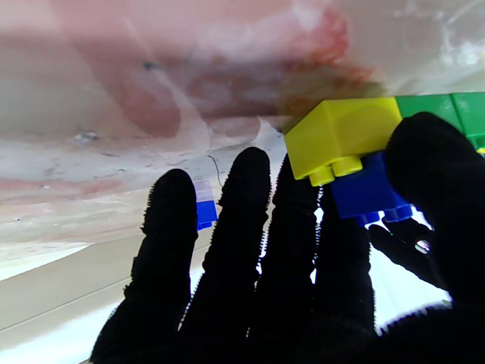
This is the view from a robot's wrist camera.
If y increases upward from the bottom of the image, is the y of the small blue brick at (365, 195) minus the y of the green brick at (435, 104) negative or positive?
negative

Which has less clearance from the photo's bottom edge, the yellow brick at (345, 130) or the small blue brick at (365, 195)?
the small blue brick

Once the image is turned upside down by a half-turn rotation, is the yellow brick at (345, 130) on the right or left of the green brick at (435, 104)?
right

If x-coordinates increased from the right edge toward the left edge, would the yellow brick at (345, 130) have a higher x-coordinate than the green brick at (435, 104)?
yes

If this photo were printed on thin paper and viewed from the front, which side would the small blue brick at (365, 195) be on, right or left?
right

